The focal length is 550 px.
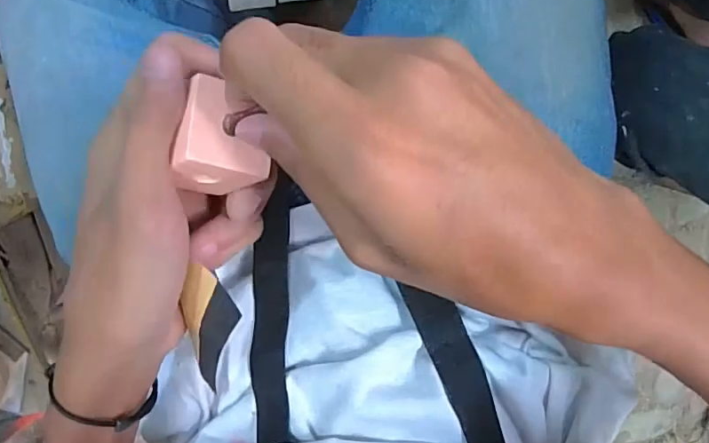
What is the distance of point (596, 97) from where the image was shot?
295mm

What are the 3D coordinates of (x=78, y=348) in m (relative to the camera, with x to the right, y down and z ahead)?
(-0.099, 0.042, 0.174)

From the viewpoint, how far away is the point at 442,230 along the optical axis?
13.4 cm

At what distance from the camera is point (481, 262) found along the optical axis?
14.0 cm

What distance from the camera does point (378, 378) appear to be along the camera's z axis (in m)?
0.264

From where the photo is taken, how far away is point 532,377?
10.80 inches

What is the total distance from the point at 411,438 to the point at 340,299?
82 millimetres

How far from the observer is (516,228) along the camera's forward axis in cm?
13.7

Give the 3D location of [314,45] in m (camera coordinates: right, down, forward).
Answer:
(-0.010, -0.049, 0.145)

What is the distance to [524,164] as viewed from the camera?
13.8 cm

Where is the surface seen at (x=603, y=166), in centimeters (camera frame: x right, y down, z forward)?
(15.3, -4.1, 31.4)

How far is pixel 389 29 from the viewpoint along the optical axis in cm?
32.1

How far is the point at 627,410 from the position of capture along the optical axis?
313mm
